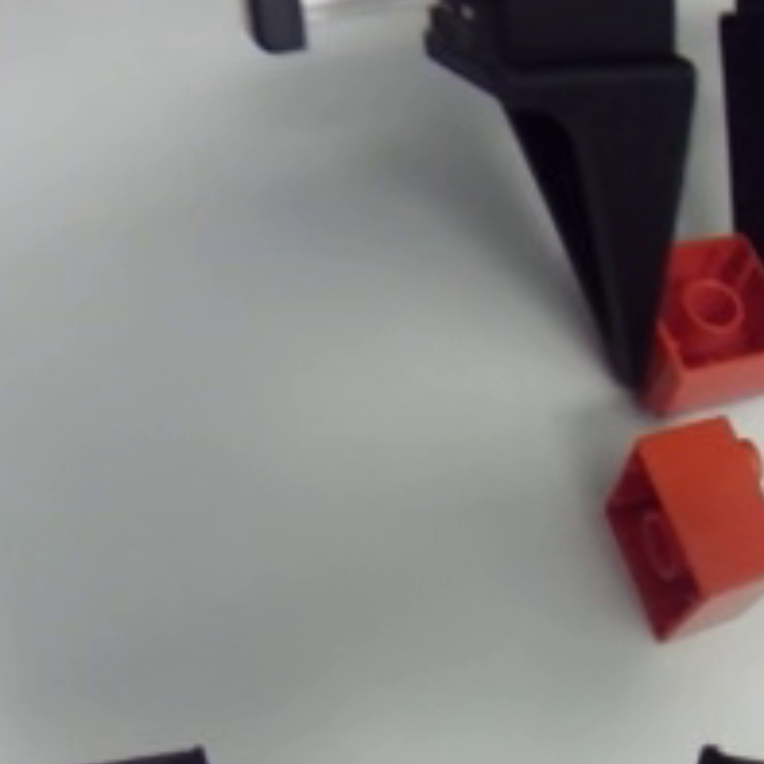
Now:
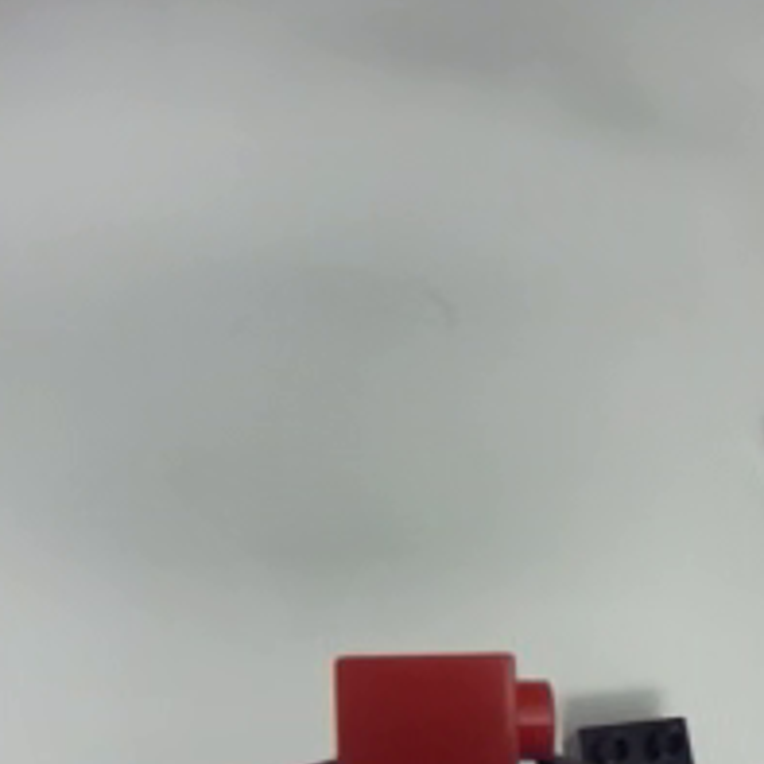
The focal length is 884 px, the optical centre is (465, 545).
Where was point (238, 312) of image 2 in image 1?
[307, 103]
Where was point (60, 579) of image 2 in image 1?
[164, 461]
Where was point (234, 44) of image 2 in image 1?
out of view
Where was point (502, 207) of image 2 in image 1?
out of view
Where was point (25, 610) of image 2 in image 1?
[124, 515]
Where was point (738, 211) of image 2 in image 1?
out of view
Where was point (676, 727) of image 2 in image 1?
out of view
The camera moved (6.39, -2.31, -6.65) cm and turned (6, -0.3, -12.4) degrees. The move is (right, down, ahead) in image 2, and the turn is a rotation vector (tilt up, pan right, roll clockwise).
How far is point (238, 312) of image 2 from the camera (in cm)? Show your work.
Same point in image 1: (307, 103)
Lens distortion: too large to triangulate
Depth by eye ≈ 30.4 cm
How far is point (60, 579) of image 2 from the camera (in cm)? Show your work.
Same point in image 1: (164, 461)
Lens distortion: too large to triangulate
Depth by eye ≈ 25.2 cm
